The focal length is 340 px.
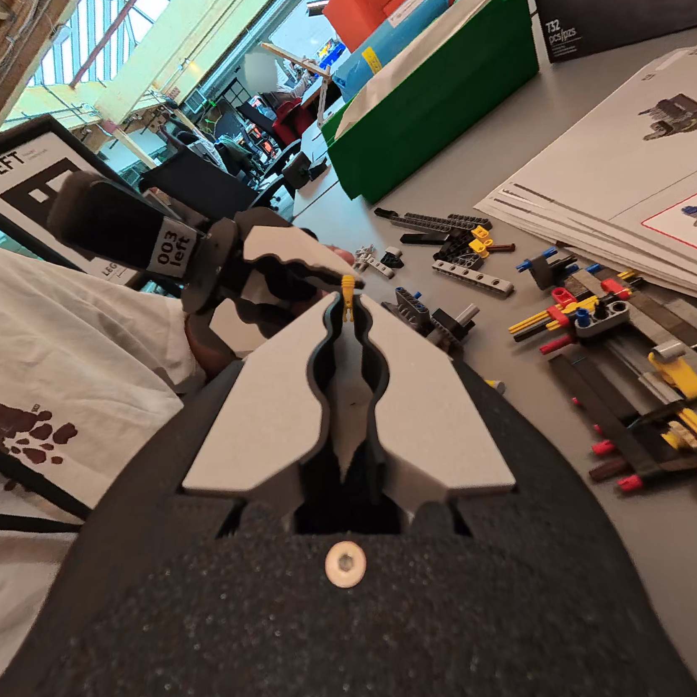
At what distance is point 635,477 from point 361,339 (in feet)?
0.399

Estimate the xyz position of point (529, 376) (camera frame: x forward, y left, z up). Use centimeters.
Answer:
(19.3, -10.4, -1.5)

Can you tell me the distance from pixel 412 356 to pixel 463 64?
1.519 ft

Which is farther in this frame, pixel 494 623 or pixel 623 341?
pixel 623 341

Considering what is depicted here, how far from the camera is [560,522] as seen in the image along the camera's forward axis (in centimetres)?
6.0

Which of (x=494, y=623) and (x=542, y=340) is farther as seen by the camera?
(x=542, y=340)

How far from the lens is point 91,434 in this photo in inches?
10.59

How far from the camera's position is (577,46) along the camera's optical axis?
1.159 feet

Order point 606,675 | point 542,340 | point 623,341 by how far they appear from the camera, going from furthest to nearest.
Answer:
1. point 542,340
2. point 623,341
3. point 606,675

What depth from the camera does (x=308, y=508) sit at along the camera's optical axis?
21.6cm

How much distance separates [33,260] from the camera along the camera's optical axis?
0.332m

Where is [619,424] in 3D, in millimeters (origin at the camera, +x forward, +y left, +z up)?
(147, -117, -32)

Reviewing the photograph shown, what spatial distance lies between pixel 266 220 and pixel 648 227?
22.5 centimetres

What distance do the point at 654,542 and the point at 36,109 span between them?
6.979 m

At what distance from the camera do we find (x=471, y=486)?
0.214ft

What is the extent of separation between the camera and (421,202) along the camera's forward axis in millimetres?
399

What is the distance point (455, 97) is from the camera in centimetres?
40.8

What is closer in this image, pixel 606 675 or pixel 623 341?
pixel 606 675

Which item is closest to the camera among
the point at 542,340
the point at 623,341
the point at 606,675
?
the point at 606,675

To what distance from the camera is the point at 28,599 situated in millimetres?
207

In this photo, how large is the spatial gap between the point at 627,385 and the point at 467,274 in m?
0.137

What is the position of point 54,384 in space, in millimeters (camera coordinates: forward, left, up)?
(270, 231, -27)

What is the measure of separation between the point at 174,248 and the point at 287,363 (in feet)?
0.631
